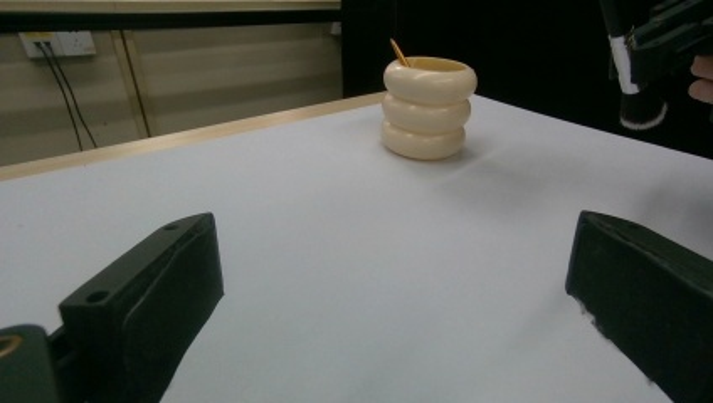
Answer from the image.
7 centimetres of clearance, enough for the cream holder at 431,86? True or false? -> False.
Distance of the cream holder at 431,86 from the lens? -> About 37.3 centimetres.
